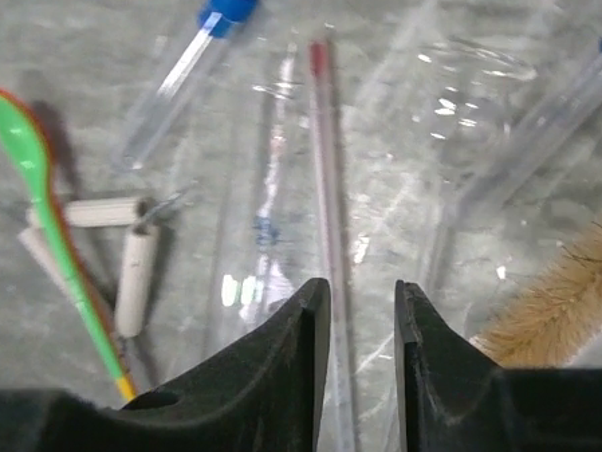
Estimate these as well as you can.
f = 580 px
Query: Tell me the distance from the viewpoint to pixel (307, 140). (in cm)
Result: 19.7 centimetres
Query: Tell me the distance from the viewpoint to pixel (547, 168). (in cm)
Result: 16.6 centimetres
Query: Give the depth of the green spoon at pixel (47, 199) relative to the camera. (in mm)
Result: 237 millimetres
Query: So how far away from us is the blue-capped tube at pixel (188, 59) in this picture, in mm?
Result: 206 millimetres
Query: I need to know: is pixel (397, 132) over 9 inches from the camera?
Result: No
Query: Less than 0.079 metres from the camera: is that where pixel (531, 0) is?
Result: No
